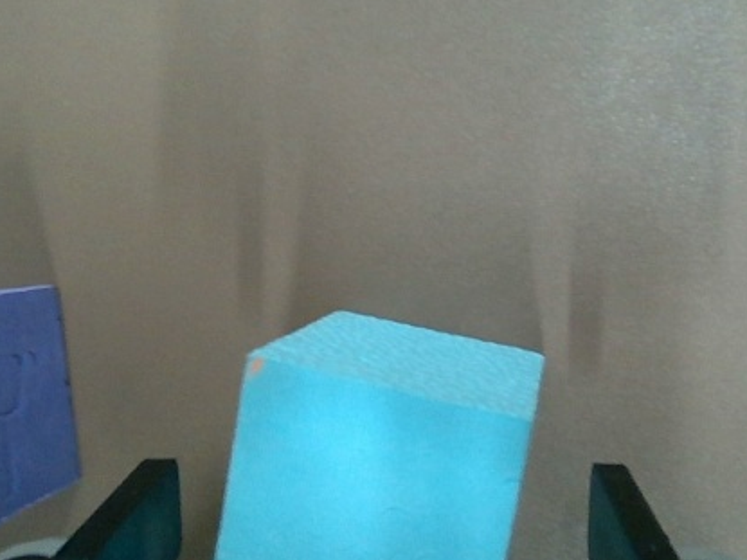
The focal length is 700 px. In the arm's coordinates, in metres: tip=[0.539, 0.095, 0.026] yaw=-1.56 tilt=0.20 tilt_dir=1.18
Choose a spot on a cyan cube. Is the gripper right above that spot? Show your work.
Cyan cube: pixel (371, 506)
Going straight down, the gripper lands at: (386, 498)
Gap right in the image ≈ 0.004 m
Gap up in the image ≈ 0.009 m
Image right, in the arm's axes = (cos(yaw), sin(yaw)) = (cos(-1.56), sin(-1.56)) = (0.011, -1.000)
Image up, in the arm's axes = (-sin(yaw), cos(yaw)) = (1.000, 0.011)
Move = gap right × image right + gap up × image up = 0.004 × (0.011, -1.000) + 0.009 × (1.000, 0.011) = (0.009, -0.004) m
Target = tip + move = (0.539, 0.095) + (0.009, -0.004) = (0.548, 0.091) m
Distance to move = √(0.009² + (-0.004)²) = 0.010 m
Lined up (within 0.02 m)? 0.010 < 0.02, so yes
